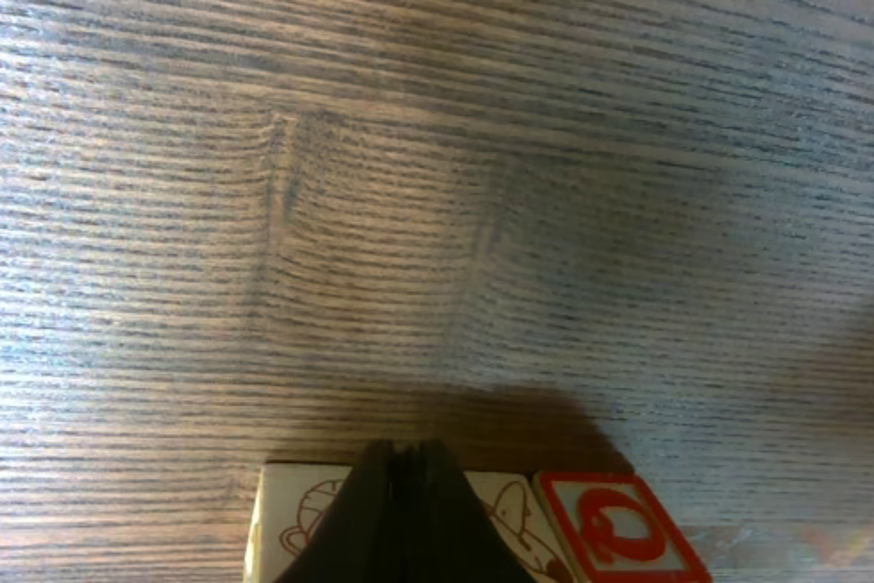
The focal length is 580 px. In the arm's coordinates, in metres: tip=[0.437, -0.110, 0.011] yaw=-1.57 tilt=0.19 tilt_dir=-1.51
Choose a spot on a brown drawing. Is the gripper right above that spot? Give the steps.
Brown drawing: at (301, 510)
Spot straight below the gripper: (387, 384)
Offset right in the image ≈ -0.018 m
Offset up in the image ≈ -0.019 m
Image right, in the arm's axes = (cos(yaw), sin(yaw)) = (cos(-1.57), sin(-1.57)) = (0.001, -1.000)
Image up, in the arm's axes = (-sin(yaw), cos(yaw)) = (1.000, 0.001)
Move = offset right · image right + offset up · image up = -0.018 · (0.001, -1.000) + (-0.019) · (1.000, 0.001) = (-0.019, 0.018) m
New position = tip + move = (0.437, -0.110) + (-0.019, 0.018) = (0.418, -0.092) m
Distance to move = √((-0.019)² + 0.018²) = 0.026 m
Lined up (within 0.02 m)? 0.026 ≥ 0.02, so no
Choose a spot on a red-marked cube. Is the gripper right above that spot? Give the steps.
Red-marked cube: at (617, 530)
Spot straight below the gripper: (387, 384)
Offset right in the image ≈ 0.048 m
Offset up in the image ≈ -0.034 m
Image right, in the arm's axes = (cos(yaw), sin(yaw)) = (cos(-1.57), sin(-1.57)) = (0.001, -1.000)
Image up, in the arm's axes = (-sin(yaw), cos(yaw)) = (1.000, 0.001)
Move = offset right · image right + offset up · image up = 0.048 · (0.001, -1.000) + (-0.034) · (1.000, 0.001) = (-0.034, -0.048) m
New position = tip + move = (0.437, -0.110) + (-0.034, -0.048) = (0.403, -0.158) m
Distance to move = √((-0.034)² + (-0.048)²) = 0.059 m
Lined up (within 0.02 m)? 0.059 ≥ 0.02, so no
